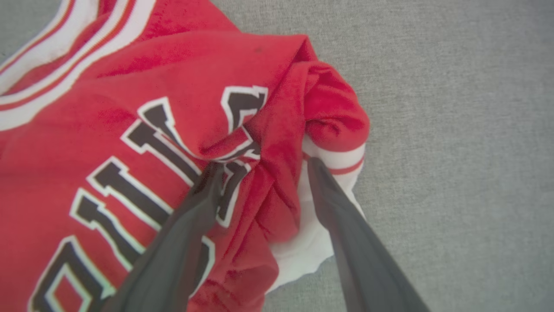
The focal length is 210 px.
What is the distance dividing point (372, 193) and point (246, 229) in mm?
77

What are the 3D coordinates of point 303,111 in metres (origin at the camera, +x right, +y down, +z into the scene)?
(0.013, -0.017, 0.096)

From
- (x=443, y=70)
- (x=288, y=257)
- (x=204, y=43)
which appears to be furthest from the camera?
(x=443, y=70)

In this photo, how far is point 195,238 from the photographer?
7.2 cm

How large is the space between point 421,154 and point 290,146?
0.085 m

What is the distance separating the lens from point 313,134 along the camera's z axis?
10.2 cm

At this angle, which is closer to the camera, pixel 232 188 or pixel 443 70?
pixel 232 188

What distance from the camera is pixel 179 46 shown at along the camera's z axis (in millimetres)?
90

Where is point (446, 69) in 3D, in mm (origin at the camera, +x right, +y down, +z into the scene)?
(108, -51, 130)

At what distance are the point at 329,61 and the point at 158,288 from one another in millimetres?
134

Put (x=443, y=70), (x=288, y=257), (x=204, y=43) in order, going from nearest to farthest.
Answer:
(x=204, y=43), (x=288, y=257), (x=443, y=70)

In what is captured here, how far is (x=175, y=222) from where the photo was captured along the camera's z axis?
0.069 m

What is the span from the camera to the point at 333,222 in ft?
0.242

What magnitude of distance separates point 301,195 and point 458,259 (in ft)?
0.357

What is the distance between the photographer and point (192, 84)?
0.266 ft

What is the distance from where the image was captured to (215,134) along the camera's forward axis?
0.082 m

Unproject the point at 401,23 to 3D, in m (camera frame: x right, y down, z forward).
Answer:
(0.081, -0.082, 0.133)

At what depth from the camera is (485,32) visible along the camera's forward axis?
134 mm

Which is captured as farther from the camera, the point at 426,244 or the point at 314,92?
the point at 426,244

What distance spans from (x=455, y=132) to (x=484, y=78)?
0.043 m

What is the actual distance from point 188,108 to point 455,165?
0.152 m

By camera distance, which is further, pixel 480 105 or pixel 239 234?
pixel 480 105

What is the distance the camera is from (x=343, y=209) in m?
0.073
